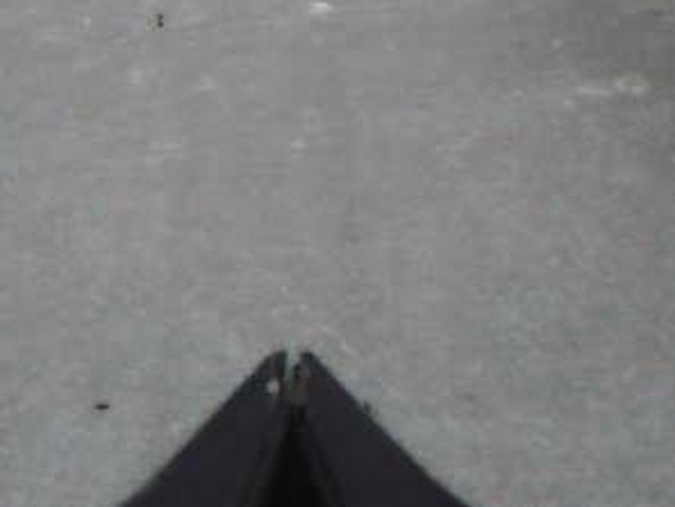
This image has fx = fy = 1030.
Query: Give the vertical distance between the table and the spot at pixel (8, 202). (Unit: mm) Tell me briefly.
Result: It's 0mm up.
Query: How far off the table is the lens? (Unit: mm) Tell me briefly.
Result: The camera is at 204mm.
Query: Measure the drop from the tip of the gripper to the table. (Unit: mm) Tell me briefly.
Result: I'd estimate 109mm.
